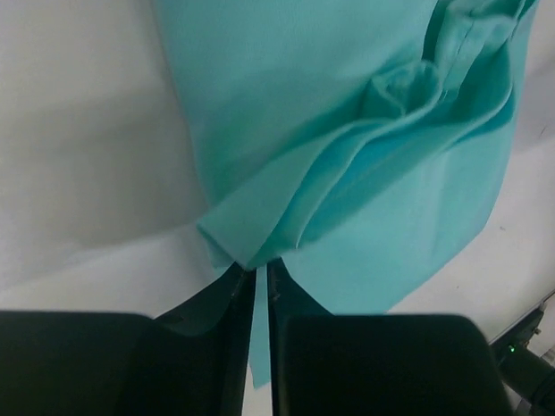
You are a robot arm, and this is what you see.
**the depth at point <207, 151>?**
0.132 m

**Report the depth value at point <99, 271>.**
0.141 m

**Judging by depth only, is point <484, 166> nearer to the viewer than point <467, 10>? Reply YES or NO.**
NO

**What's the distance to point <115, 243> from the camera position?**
0.139 m

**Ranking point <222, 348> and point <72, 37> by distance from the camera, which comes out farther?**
point <72, 37>

